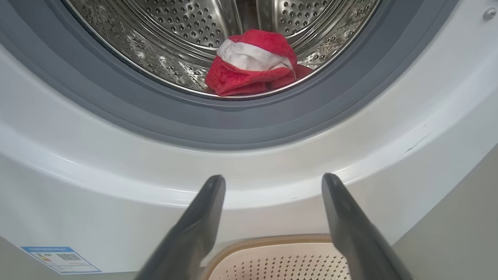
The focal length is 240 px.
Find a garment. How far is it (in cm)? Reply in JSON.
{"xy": [255, 67], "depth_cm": 28.7}
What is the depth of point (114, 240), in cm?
34.3
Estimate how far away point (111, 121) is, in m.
0.220
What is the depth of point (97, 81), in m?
0.203
